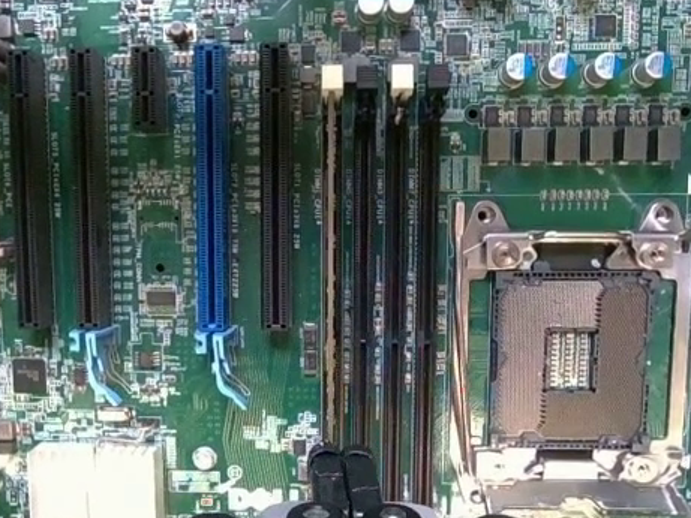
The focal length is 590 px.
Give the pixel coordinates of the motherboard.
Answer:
(173,246)

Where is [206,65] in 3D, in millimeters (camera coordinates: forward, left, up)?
(184, 44, 60)

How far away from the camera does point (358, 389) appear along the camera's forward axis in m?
0.194

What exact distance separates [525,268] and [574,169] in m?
0.035

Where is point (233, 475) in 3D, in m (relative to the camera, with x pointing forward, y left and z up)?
(0.196, 0.039, -0.075)

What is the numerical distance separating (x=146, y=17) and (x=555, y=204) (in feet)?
0.478

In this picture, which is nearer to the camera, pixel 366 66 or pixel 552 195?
pixel 366 66

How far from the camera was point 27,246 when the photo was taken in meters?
0.186

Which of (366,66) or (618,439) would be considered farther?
(618,439)

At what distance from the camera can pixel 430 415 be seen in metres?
0.195

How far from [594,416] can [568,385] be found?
0.013 m

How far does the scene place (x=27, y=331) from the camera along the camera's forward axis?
0.193 meters

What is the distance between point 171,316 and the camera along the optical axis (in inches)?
7.65

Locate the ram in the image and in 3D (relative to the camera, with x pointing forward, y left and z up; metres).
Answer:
[333, 262], at (0.192, 0.004, -0.001)

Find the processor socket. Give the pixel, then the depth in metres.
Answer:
[570,346], 0.198 metres

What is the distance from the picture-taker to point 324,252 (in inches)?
7.63

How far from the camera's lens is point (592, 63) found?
190 millimetres

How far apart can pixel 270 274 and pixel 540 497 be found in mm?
113

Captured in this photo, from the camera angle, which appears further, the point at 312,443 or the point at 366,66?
the point at 312,443

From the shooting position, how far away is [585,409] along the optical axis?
197mm
